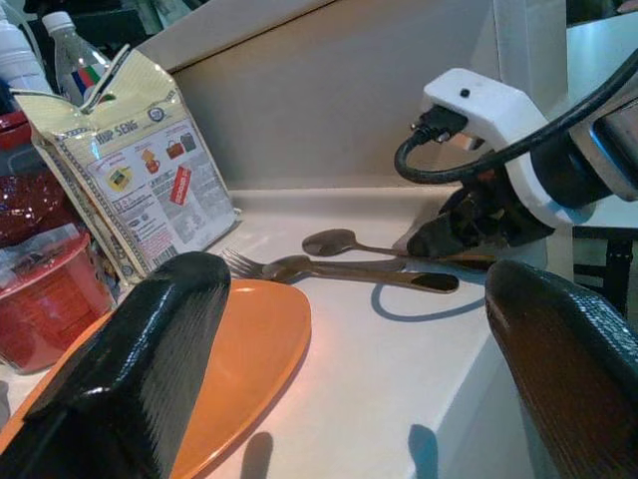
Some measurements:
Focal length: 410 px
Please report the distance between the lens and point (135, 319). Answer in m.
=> 0.07m
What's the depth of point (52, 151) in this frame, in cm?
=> 41cm
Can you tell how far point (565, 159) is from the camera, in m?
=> 0.21m
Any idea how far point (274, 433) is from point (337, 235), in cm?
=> 23cm
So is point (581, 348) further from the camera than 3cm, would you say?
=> yes
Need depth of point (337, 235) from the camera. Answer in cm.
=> 42cm
